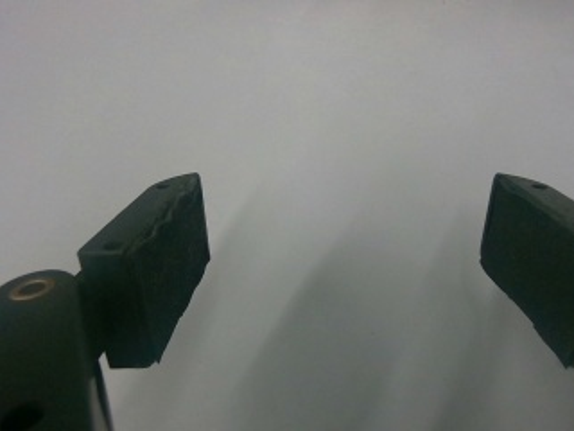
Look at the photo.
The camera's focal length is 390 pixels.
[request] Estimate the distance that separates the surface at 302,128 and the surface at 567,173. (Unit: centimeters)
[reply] 9.5 cm
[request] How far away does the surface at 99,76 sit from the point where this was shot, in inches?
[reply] 8.7 in
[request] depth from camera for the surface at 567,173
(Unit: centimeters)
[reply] 11.5 cm
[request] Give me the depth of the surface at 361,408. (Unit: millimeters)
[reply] 103 mm
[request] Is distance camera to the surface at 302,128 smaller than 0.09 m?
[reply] Nope
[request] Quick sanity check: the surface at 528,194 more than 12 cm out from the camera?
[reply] Nope
